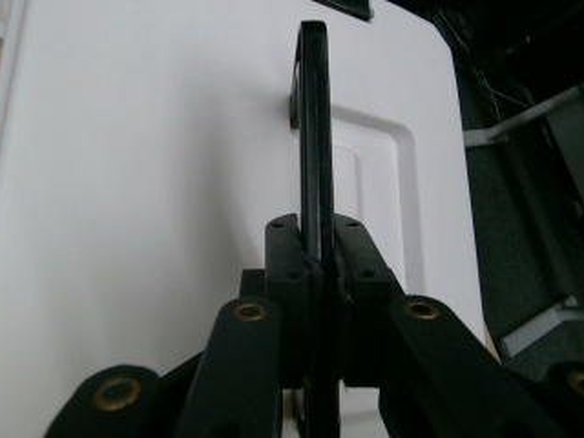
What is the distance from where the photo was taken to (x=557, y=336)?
1543 millimetres

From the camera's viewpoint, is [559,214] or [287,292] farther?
[559,214]

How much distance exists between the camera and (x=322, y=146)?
0.095 meters

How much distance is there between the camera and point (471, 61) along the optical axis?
67.10 inches

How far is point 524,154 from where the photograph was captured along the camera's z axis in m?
1.775

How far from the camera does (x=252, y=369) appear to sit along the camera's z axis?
57mm

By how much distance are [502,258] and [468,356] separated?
5.445 feet

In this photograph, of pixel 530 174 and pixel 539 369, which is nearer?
pixel 539 369

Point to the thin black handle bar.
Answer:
(314,119)

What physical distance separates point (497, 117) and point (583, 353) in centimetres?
101.2

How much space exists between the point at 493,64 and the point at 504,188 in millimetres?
594

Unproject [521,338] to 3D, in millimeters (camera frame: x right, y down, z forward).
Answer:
(805, 421, 1416)

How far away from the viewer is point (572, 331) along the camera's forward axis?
5.236 feet

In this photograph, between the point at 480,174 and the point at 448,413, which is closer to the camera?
the point at 448,413

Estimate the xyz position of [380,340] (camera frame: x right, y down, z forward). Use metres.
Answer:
(0.017, 0.023, 0.077)

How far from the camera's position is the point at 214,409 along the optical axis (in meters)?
0.049

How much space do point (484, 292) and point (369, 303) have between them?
5.009ft

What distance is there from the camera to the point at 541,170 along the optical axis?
1809 millimetres
